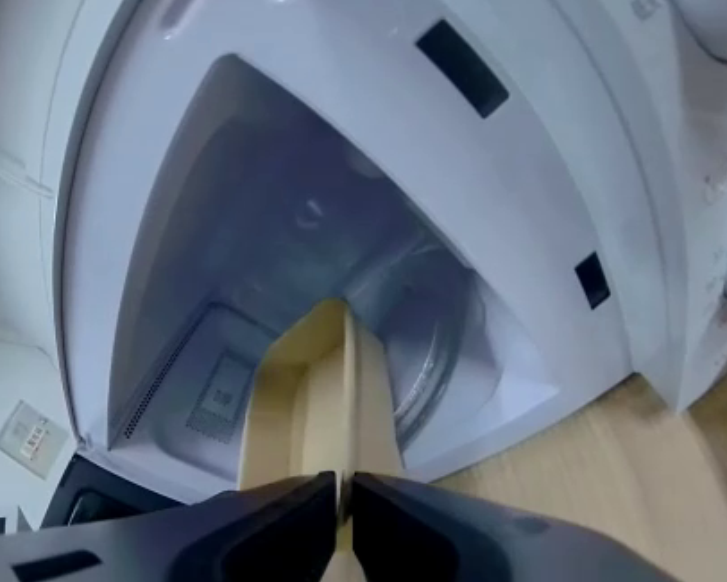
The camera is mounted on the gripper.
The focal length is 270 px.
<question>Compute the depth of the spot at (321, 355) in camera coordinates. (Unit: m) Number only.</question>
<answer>0.219</answer>
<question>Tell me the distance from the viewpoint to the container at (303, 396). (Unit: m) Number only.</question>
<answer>0.208</answer>
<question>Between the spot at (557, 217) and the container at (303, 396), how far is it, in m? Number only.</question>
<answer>0.204</answer>
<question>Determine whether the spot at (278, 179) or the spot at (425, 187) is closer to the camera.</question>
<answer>spot at (425, 187)</answer>
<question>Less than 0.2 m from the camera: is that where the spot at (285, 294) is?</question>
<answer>No</answer>
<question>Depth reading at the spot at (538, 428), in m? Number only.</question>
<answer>0.136</answer>
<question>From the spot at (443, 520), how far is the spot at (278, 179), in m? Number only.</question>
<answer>0.343</answer>
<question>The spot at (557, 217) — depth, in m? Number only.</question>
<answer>0.077</answer>
